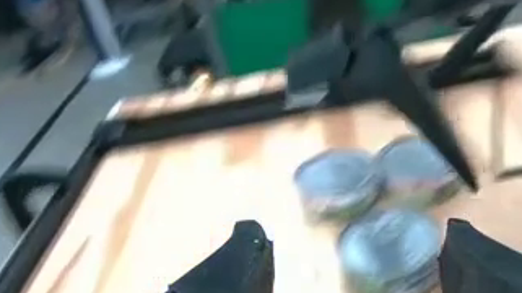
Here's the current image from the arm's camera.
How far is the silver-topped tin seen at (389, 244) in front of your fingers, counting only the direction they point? 29.0 centimeters
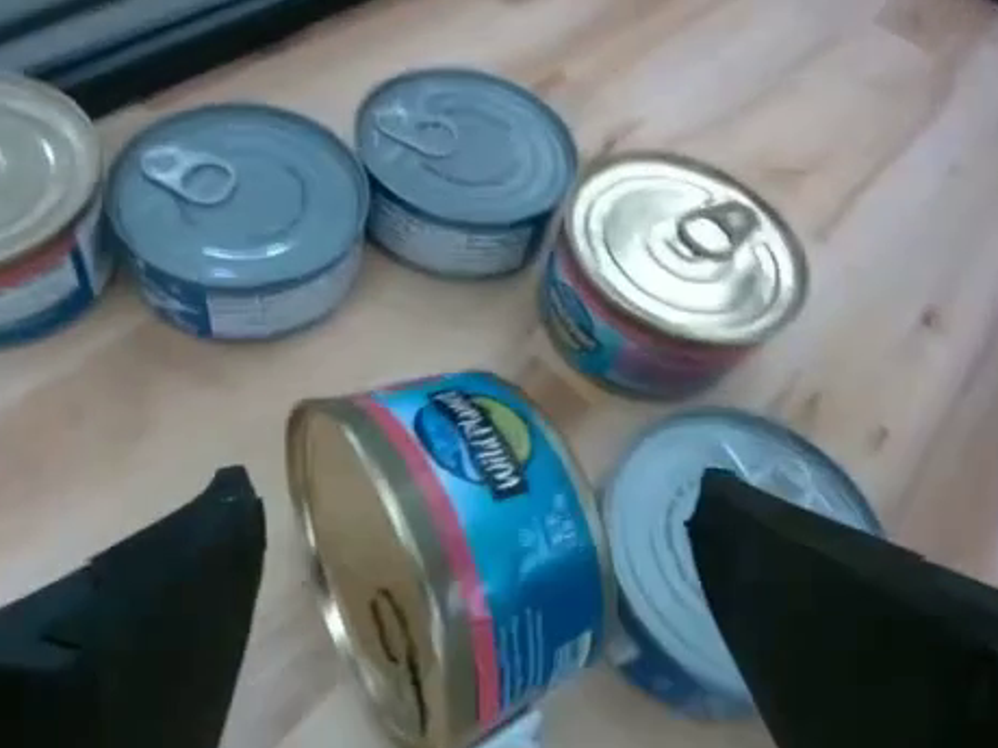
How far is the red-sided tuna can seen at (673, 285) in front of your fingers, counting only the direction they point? 13.3 centimeters
